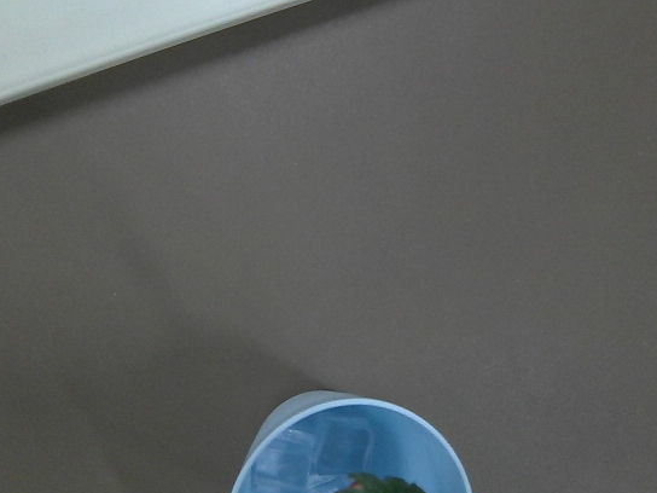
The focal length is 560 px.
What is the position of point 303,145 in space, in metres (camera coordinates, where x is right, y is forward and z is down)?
(-0.012, 0.262, -0.047)

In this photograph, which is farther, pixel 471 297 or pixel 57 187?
pixel 471 297

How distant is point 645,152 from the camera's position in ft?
0.958

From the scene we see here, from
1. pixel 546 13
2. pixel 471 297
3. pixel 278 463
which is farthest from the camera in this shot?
pixel 546 13

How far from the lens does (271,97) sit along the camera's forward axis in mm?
262

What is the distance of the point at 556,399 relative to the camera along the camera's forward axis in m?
0.270

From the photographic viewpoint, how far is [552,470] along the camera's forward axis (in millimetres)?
265

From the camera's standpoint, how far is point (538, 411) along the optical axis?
0.267 meters

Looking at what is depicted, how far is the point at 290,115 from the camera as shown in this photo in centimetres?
26.3

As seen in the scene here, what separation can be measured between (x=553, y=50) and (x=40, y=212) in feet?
0.851

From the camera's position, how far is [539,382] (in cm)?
26.9

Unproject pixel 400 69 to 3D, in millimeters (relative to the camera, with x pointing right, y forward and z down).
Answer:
(35, 274, -87)

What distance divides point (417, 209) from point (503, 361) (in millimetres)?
83

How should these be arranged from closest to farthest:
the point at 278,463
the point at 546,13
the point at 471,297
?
the point at 278,463, the point at 471,297, the point at 546,13

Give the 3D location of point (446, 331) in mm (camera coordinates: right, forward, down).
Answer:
(56, 264, 40)

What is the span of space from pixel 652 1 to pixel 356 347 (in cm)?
24.8

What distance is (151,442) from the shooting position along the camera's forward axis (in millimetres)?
238

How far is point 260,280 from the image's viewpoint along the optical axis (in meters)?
0.253

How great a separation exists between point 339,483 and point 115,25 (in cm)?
22.3

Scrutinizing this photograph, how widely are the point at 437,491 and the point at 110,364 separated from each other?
14.2 cm

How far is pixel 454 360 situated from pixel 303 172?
0.371ft

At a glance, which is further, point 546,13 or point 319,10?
point 546,13
